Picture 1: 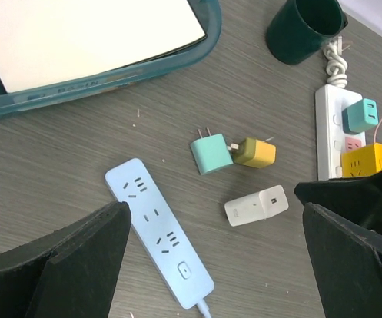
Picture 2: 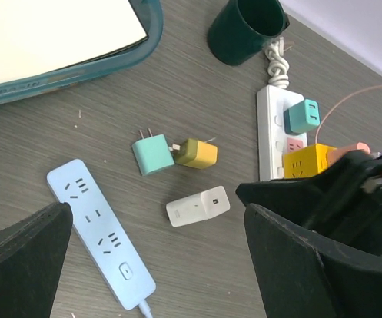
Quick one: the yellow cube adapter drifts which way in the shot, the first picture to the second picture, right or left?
left
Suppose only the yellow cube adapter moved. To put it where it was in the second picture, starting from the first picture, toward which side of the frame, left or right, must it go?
left
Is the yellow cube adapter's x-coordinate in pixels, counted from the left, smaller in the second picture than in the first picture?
yes
